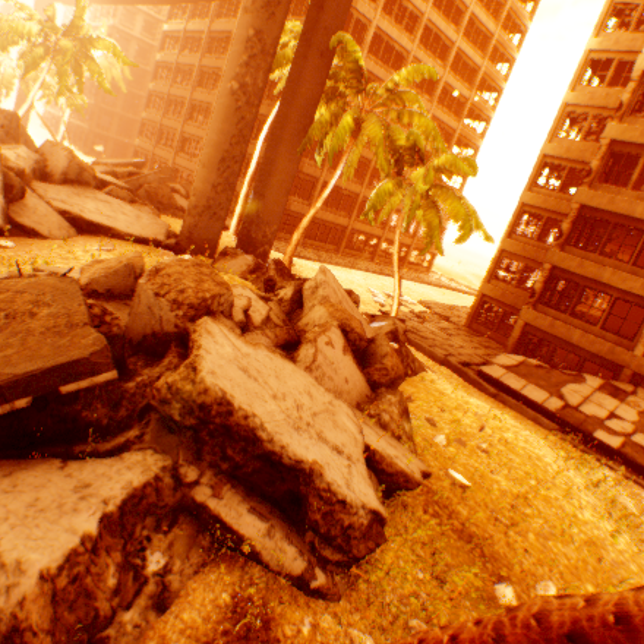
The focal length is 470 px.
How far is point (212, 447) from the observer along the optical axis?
18.0 feet

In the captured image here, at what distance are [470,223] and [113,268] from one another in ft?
44.6

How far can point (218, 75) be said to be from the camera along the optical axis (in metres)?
43.1

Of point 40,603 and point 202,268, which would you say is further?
point 202,268

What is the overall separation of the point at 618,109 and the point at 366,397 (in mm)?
19576

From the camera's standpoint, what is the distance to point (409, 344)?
851 inches

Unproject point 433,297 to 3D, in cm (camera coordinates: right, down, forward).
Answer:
(917, -203, 3832)

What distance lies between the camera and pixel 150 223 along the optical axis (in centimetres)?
1933

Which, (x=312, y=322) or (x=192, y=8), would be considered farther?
(x=192, y=8)

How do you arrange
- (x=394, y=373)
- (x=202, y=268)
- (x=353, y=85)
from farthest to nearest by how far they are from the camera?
1. (x=353, y=85)
2. (x=394, y=373)
3. (x=202, y=268)

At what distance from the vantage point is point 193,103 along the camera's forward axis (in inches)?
1665

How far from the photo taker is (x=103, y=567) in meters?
4.23

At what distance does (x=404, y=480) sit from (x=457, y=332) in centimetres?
2145

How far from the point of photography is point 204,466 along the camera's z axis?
214 inches

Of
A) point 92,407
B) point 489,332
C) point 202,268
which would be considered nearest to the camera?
point 92,407

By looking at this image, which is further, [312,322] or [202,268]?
[312,322]

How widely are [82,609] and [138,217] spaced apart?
17568 mm

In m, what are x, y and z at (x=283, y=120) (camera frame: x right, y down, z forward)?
(-1.69, -8.81, 20.05)

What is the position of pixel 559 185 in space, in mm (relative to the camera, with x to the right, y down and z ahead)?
(13863, -8009, 26984)

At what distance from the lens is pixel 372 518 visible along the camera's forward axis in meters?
5.59

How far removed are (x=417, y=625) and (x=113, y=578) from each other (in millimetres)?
3415

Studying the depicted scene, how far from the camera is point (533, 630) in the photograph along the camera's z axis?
2555 millimetres

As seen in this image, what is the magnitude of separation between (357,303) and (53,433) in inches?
546
